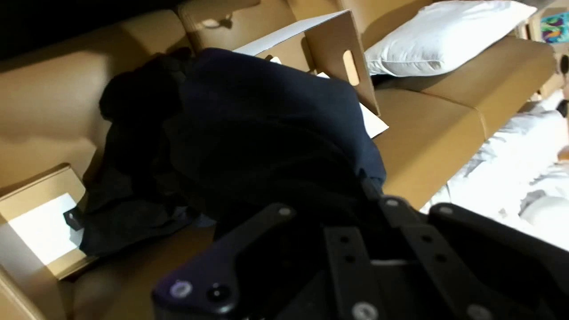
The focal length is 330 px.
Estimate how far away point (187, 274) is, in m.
0.090
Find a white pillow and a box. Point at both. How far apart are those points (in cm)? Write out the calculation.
White pillow: pixel (455, 28), depth ≈ 112.0 cm
Box: pixel (40, 241), depth ≈ 72.4 cm
Gap across the image ≈ 129.1 cm
Depth gap = 112.0 - 72.4 = 39.6 cm
Distance = √(gap across the image² + depth gap²) = √(129.1² + 39.6²) = 135.0 cm
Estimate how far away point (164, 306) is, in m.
0.078
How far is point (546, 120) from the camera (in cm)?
143.7
